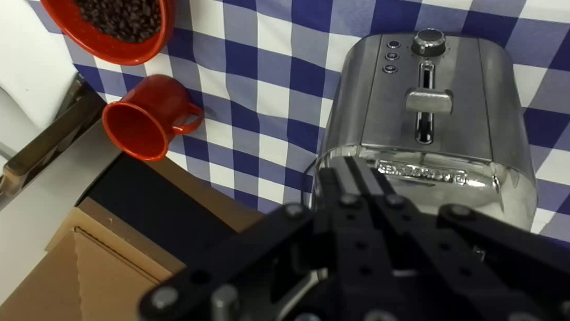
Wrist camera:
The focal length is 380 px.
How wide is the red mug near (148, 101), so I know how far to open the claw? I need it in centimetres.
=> 7.8 cm
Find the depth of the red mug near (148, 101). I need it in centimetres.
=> 45.9 cm
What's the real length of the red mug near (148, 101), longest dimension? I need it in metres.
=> 0.115 m
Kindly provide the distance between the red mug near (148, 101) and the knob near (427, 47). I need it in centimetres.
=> 31.5 cm
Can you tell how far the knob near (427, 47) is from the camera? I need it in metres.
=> 0.320 m
